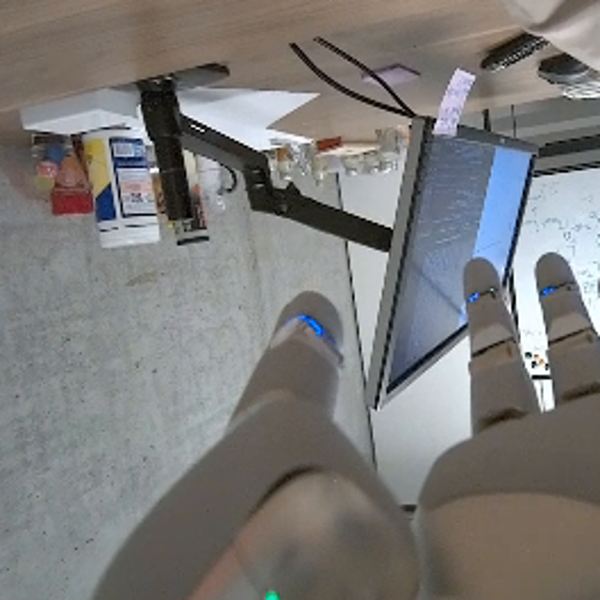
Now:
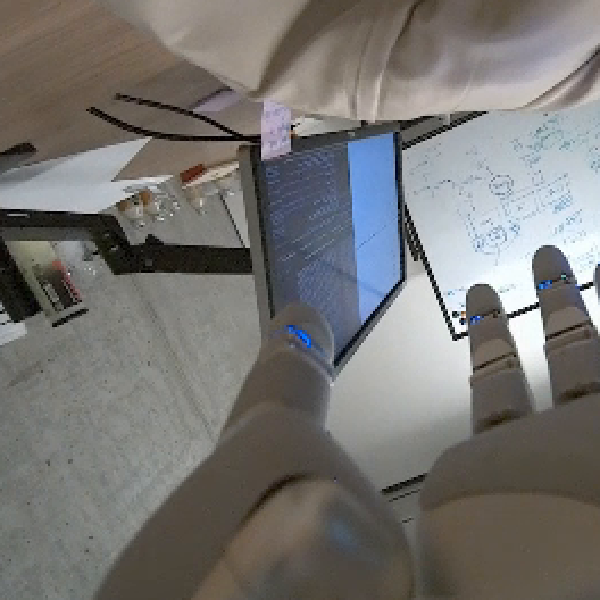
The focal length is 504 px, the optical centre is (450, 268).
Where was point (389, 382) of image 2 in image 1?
[443, 402]
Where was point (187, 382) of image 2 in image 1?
[266, 336]
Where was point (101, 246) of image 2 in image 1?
[246, 180]
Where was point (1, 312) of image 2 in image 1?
[149, 213]
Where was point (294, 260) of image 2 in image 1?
[428, 240]
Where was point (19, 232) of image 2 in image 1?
[193, 143]
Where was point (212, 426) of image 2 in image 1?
hidden
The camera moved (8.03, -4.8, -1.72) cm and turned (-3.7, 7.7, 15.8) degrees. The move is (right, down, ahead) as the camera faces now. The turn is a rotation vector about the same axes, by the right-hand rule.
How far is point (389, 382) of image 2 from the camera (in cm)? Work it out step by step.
In image 1: (443, 402)
Lens distortion: small, but non-square pixels can throw off triangulation
Depth by eye ≈ 254.7 cm
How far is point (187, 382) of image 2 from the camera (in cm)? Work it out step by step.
In image 1: (266, 336)
Lens distortion: small, but non-square pixels can throw off triangulation
Depth by eye ≈ 171.6 cm
